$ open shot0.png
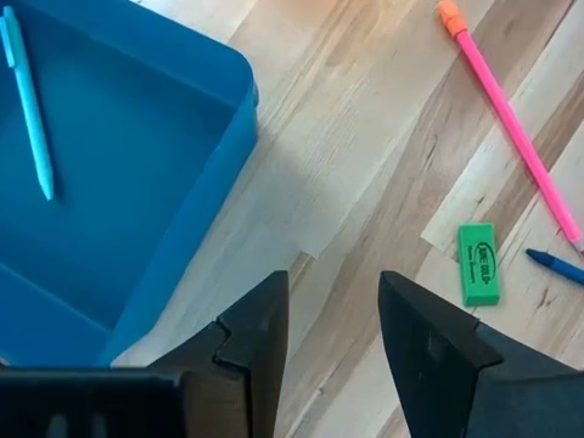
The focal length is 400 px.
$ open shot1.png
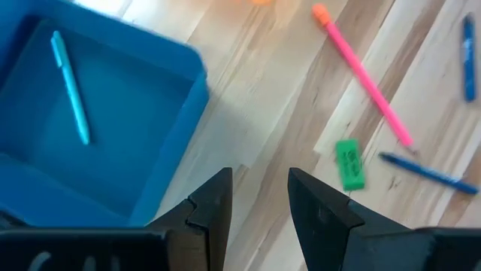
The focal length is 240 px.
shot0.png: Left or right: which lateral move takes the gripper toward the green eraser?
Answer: right
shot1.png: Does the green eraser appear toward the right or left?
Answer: right
